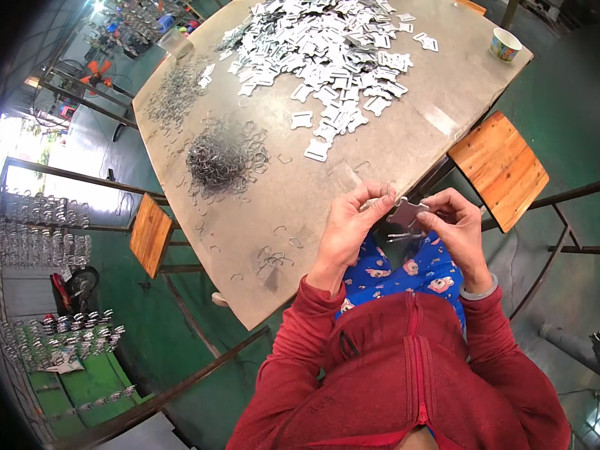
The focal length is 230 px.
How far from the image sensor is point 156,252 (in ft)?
2.780

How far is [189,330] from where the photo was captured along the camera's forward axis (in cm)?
150.8

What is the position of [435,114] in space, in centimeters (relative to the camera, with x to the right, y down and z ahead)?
(28.9, -24.7, 39.7)

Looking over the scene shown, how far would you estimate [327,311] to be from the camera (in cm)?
30.7

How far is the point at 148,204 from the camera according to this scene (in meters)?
0.891

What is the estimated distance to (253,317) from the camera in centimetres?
49.2

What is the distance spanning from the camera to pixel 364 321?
0.387 m

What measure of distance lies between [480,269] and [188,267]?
44.89 inches

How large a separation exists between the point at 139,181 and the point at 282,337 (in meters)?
2.391

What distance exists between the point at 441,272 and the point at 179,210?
0.702 m

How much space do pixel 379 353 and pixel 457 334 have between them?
19.8cm

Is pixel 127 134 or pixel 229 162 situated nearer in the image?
pixel 229 162

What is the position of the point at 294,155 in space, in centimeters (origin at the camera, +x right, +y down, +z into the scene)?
(-1.4, -15.4, 49.2)

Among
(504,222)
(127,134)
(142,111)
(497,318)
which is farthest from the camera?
(127,134)

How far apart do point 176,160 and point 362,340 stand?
687 millimetres

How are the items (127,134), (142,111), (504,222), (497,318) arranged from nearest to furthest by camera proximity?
(497,318)
(504,222)
(142,111)
(127,134)

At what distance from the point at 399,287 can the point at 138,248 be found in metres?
1.079

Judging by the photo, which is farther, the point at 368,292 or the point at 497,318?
the point at 368,292

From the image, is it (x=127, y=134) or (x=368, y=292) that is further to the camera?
(x=127, y=134)

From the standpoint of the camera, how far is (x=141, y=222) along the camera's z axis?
0.897m

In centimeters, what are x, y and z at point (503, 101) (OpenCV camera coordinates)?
(129.8, -83.4, 88.9)

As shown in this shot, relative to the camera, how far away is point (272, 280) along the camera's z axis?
47.8cm

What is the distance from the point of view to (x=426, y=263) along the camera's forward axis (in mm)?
521
